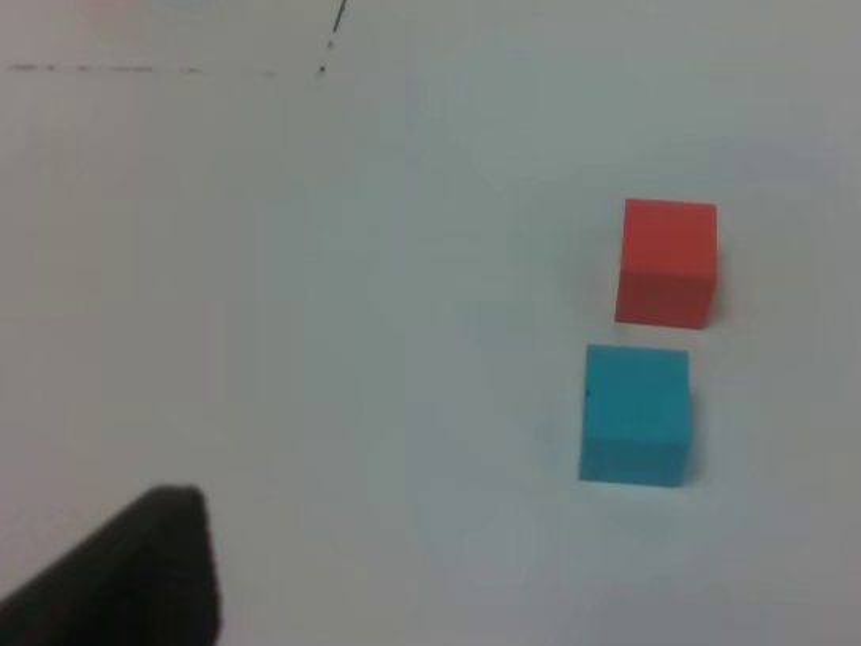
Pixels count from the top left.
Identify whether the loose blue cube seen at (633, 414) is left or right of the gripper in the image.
right

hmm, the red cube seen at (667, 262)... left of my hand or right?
right

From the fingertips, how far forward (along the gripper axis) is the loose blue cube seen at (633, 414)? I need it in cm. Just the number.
20.5

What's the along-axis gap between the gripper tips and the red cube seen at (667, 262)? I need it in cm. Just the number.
26.0

